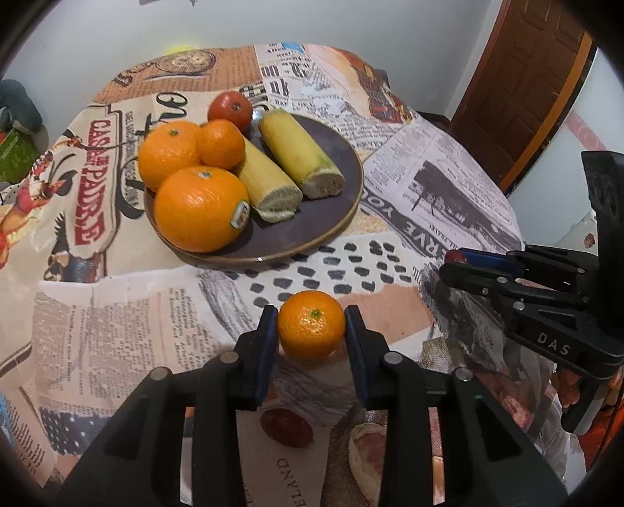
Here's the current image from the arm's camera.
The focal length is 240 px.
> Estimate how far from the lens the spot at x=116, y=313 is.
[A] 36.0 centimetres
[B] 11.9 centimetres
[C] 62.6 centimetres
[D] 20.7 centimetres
B
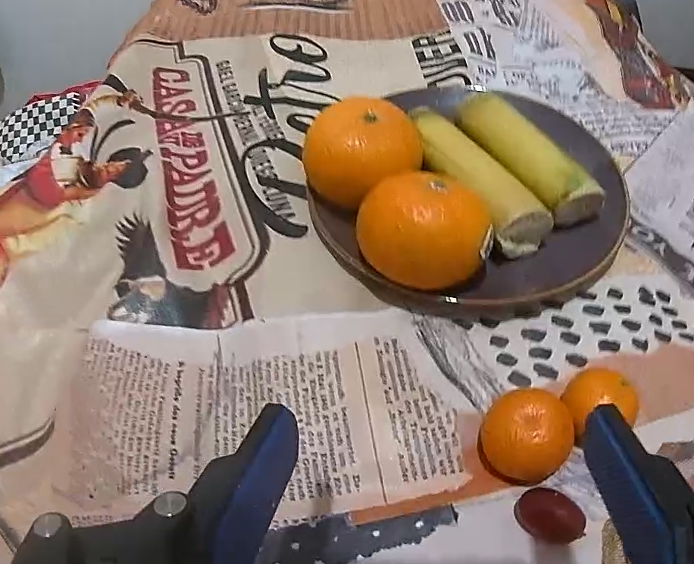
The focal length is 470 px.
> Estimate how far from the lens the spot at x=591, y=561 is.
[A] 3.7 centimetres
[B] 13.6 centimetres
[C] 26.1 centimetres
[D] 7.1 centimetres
B
